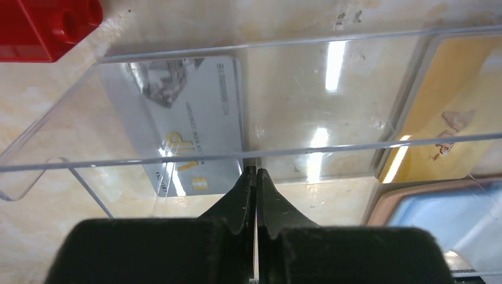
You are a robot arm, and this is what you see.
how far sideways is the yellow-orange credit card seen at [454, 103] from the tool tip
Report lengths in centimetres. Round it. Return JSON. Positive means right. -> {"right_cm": 10}
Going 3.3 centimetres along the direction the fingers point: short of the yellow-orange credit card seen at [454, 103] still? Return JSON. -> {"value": false}
